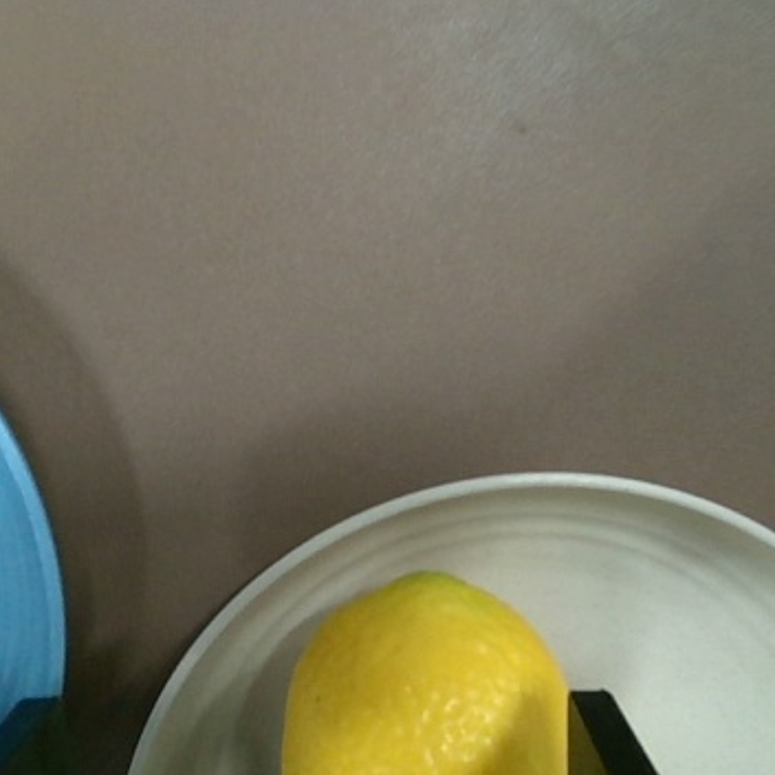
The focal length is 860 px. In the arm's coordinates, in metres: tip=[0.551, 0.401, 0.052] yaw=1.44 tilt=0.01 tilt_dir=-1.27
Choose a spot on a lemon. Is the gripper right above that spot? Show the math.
Lemon: pixel (426, 756)
Spot straight below the gripper: (319, 705)
Gap right in the picture ≈ 0.020 m
Gap up in the picture ≈ -0.004 m
Picture right, in the arm's axes = (cos(yaw), sin(yaw)) = (cos(1.44), sin(1.44)) = (0.130, 0.991)
Picture up, in the arm's axes = (-sin(yaw), cos(yaw)) = (-0.991, 0.130)
Move = gap right × picture right + gap up × picture up = 0.020 × (0.130, 0.991) + (-0.004) × (-0.991, 0.130) = (0.007, 0.019) m
Goal = tip + move = (0.551, 0.401) + (0.007, 0.019) = (0.558, 0.420) m
Distance to move = √(0.007² + 0.019²) = 0.02025 m
Lined up (within 0.02 m)? 0.02025 ≥ 0.02, so no
